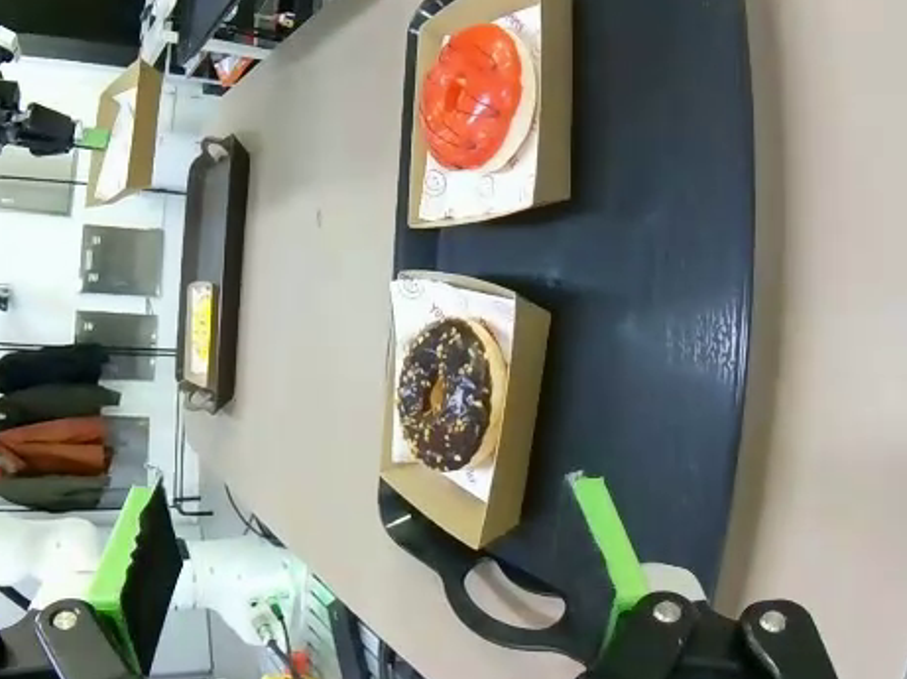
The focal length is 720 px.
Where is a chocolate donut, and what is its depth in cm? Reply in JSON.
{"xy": [451, 386], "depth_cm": 41.6}
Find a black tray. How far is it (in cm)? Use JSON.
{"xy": [638, 264], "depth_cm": 33.0}
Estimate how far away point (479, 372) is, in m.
0.397
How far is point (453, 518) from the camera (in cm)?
41.2
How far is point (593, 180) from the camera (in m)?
0.361
